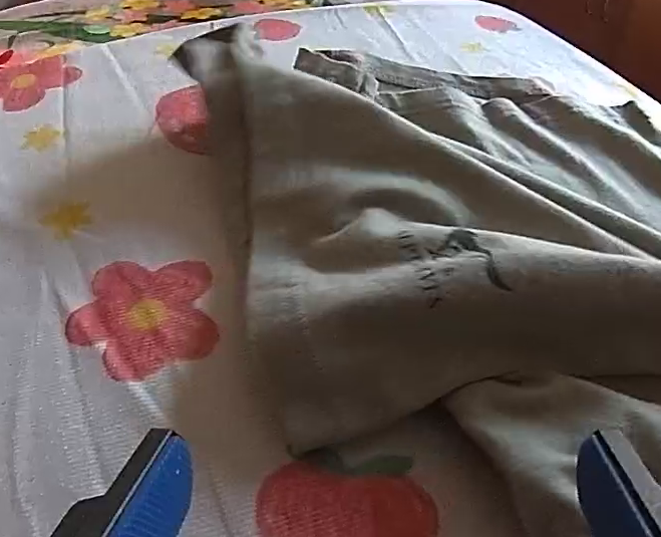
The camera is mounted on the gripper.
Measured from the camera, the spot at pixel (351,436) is 16.6cm away.
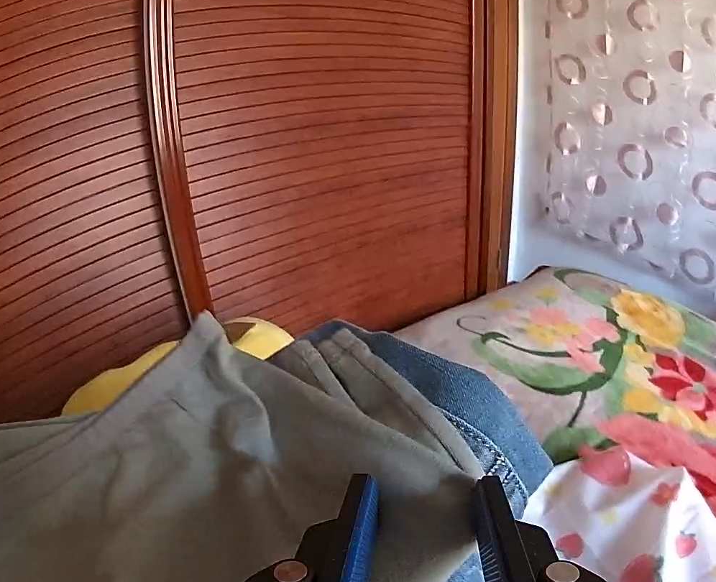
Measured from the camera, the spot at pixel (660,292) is 156.8cm away.
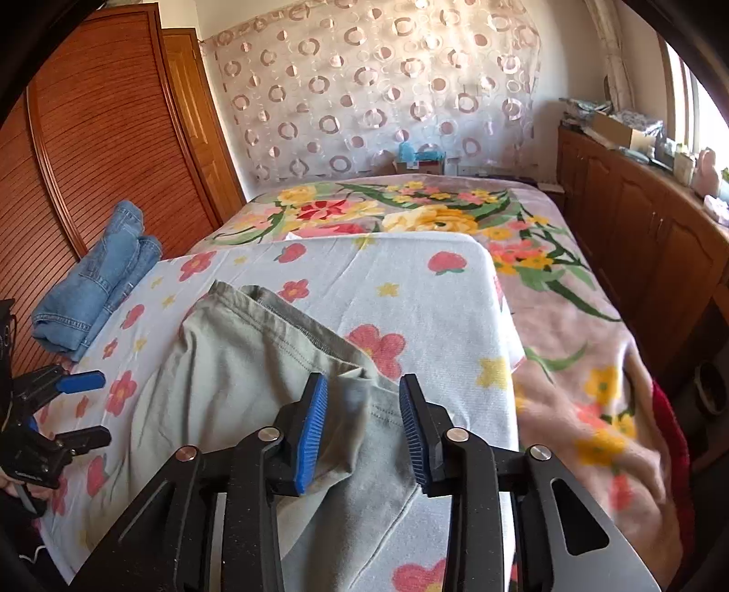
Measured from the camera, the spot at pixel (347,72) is 143.8cm away.
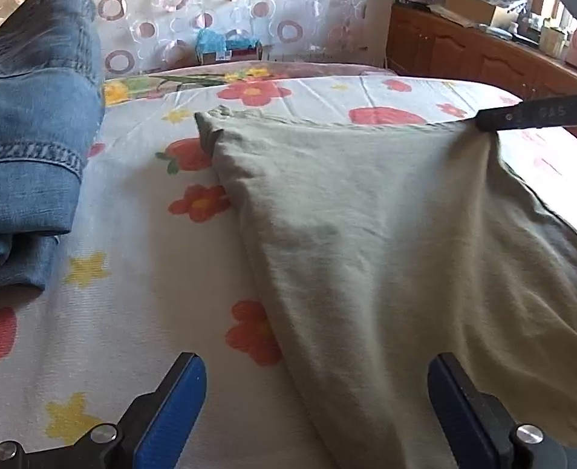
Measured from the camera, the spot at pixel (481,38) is 133.0cm away.
